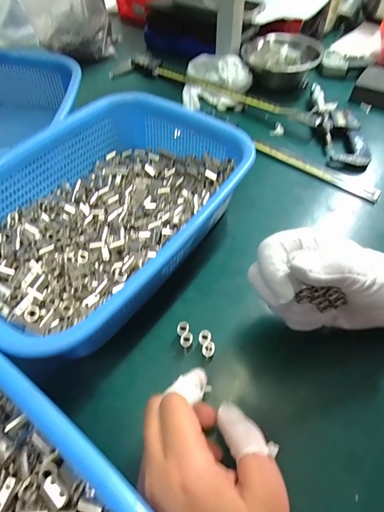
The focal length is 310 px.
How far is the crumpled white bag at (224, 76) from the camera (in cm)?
50.5
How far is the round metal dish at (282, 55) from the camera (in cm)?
50.6
